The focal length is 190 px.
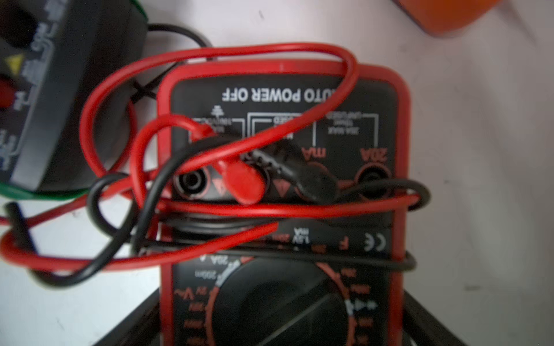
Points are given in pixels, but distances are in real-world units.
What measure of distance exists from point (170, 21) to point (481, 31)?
0.482 feet

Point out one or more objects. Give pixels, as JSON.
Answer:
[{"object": "red-edged multimeter", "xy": [283, 233]}]

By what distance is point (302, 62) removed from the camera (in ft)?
0.193

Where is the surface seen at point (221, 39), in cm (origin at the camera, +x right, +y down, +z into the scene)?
(-2.7, -5.7, 9.1)

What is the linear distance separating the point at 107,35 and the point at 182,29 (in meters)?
0.032

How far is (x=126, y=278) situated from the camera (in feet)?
0.312

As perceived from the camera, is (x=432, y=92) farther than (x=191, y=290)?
Yes

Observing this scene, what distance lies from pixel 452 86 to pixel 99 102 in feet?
0.474

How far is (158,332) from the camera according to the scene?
61mm

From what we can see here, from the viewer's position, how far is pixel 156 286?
95 millimetres

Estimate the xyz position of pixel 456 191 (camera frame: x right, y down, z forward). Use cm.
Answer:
(8.6, 0.9, 9.3)

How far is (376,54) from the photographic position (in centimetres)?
9.2

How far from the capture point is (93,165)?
0.062 meters

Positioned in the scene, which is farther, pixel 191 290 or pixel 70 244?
pixel 70 244

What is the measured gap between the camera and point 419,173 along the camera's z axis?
9.3 centimetres

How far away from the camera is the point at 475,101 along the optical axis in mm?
92

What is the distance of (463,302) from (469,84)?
9.9 centimetres
